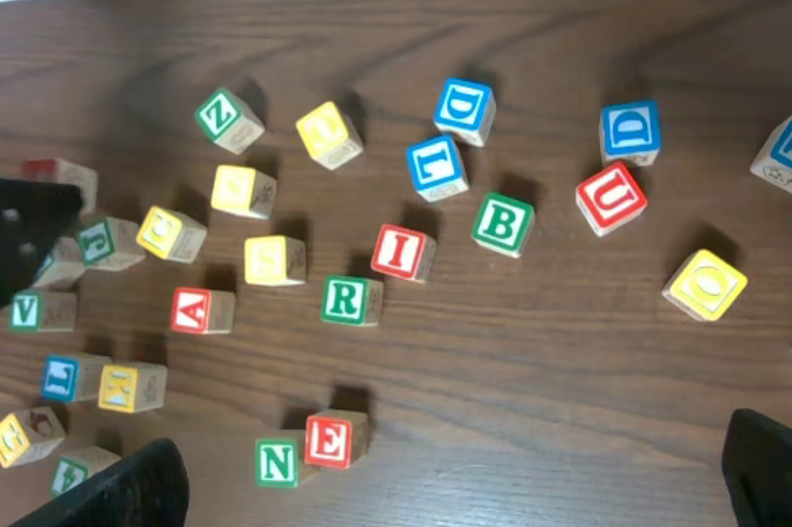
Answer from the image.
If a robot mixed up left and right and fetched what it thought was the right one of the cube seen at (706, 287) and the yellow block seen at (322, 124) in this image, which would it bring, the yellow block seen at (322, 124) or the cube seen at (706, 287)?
the yellow block

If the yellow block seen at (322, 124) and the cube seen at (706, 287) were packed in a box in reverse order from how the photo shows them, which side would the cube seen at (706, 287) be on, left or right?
left

